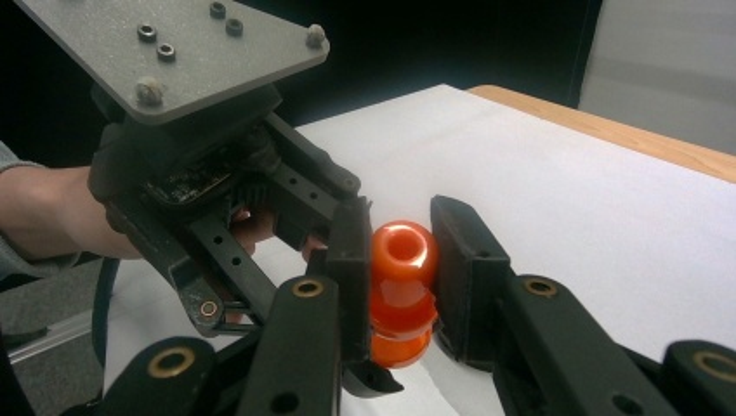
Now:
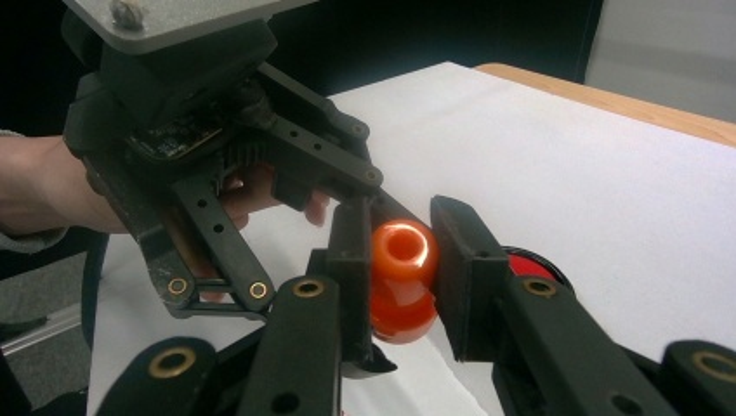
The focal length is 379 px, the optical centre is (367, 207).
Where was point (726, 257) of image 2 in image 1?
[695, 282]
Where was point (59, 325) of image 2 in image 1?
[60, 335]
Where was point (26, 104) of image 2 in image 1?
[36, 121]
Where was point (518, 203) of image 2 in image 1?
[505, 228]
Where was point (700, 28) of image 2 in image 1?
[690, 48]
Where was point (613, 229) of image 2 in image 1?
[593, 254]
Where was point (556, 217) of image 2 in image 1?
[540, 242]
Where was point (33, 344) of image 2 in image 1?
[34, 355]
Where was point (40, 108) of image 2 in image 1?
[49, 124]
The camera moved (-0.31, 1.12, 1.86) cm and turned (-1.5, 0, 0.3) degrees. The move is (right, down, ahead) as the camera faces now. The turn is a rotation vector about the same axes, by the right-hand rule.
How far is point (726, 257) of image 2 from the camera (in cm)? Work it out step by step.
Same point in image 1: (695, 282)
Lens distortion: small
With the camera's turn undone = (695, 282) rotated by (1.5, 0, -0.3) degrees = (694, 270)
Parallax in x = 694 - 726 = -32 px
Pixels from centre = 694 - 367 = 327 px
Depth = (focal length * move right - pixels from centre * move ahead) / parallax = (379 * (-0.31) - 327 * 1.86) / (-32) = (-117.49 - 608.22) / (-32) = -725.71 / (-32) = 22.7 cm
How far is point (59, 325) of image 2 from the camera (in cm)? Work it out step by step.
Same point in image 1: (60, 335)
Lens distortion: small
With the camera's turn undone = (60, 335) rotated by (1.5, 0, -0.3) degrees = (63, 326)
Parallax in x = 63 - 59 = 4 px, too small to triangulate
Estimated depth: about 110.7 cm
